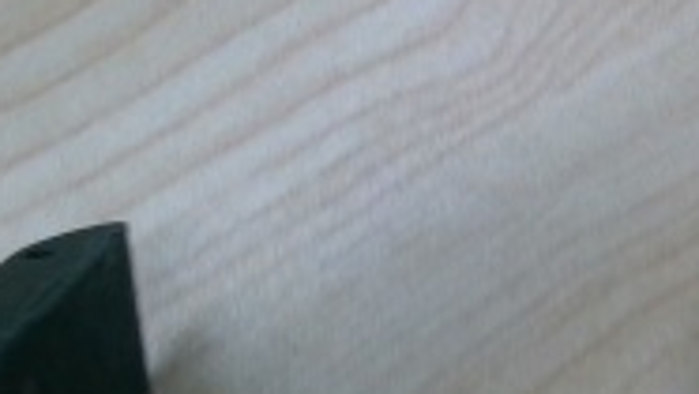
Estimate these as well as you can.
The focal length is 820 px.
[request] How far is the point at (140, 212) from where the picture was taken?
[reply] 4.4 in.
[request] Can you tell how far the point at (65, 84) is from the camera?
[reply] 4.9 in.
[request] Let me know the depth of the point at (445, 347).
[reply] 4.0 in.
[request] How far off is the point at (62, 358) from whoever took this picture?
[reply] 3.0 in.
